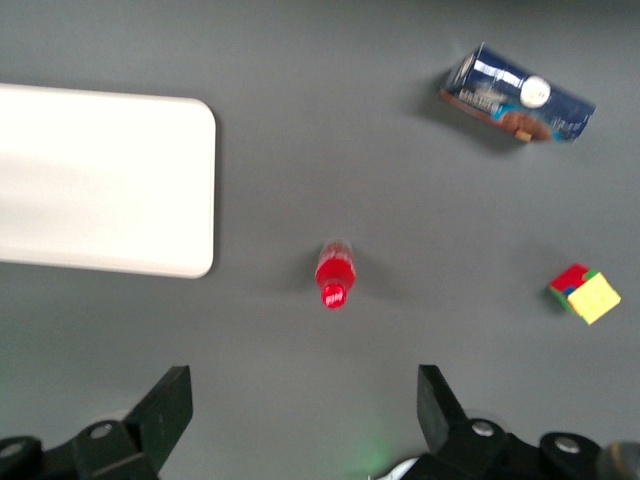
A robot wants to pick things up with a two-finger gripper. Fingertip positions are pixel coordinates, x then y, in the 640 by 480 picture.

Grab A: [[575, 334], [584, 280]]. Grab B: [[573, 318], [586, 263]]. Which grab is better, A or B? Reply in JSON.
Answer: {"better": "B", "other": "finger_hits_object"}

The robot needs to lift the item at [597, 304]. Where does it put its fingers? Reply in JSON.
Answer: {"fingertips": [[563, 315], [599, 266]]}

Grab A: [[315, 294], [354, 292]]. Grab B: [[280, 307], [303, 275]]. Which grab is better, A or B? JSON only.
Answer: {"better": "A", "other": "misses"}

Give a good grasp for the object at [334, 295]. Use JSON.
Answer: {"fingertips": [[313, 288], [354, 288]]}

